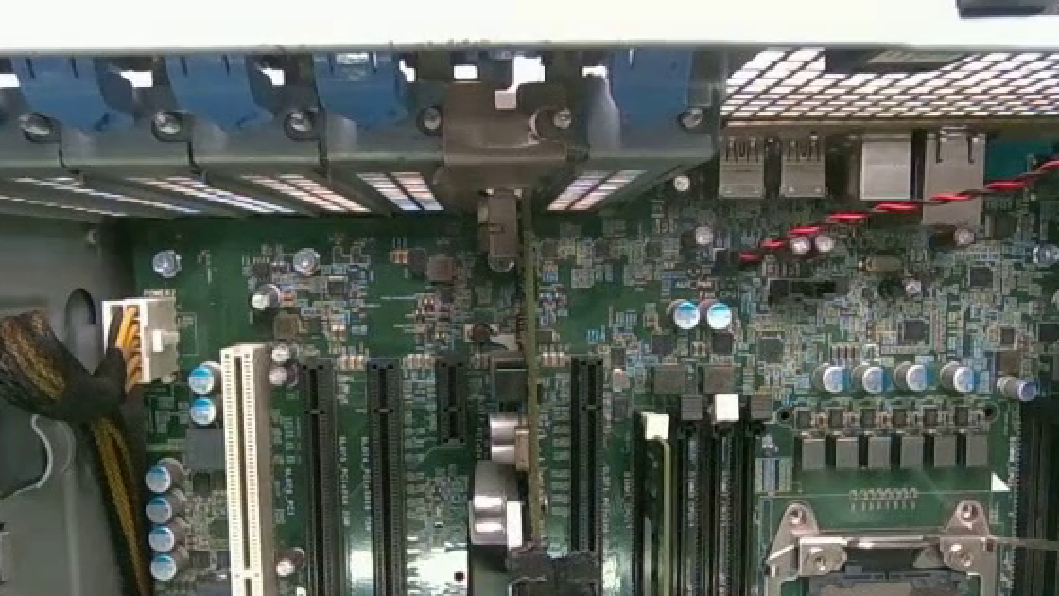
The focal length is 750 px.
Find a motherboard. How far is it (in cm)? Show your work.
Position in the image: (638, 419)
Opposite edges: (145, 430), (1021, 449)
Apparent span = √((1021 - 145)² + (449 - 430)²) = 876 px
Physical span ≈ 27.5 cm
Depth = focal length × physical span / apparent span = 750 × 27.5 / 876 = 23.5 cm
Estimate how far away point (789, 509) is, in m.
0.234
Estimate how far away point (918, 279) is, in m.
0.228
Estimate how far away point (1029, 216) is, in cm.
23.1
